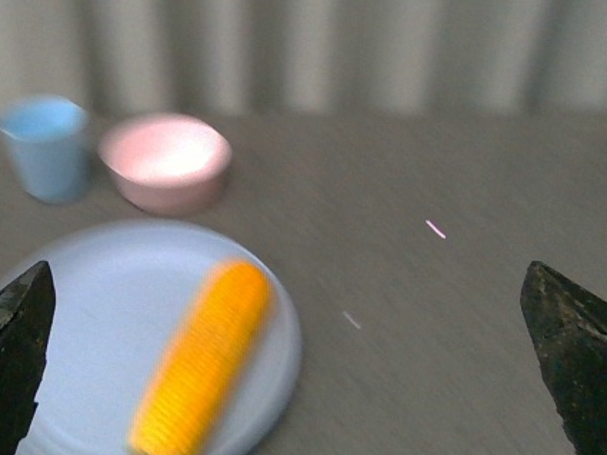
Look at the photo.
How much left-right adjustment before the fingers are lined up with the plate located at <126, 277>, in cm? 9.6 cm to the left
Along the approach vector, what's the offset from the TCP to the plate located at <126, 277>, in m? 0.279 m
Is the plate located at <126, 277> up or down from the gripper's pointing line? down
